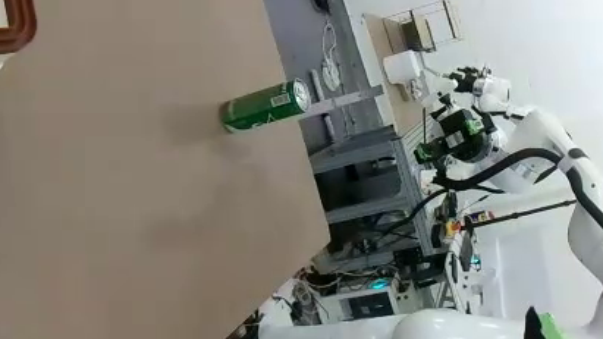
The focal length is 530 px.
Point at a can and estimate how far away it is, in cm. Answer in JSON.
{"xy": [267, 106], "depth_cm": 75.9}
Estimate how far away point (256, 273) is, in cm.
80.5
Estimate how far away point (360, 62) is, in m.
4.383
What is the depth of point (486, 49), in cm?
407.7
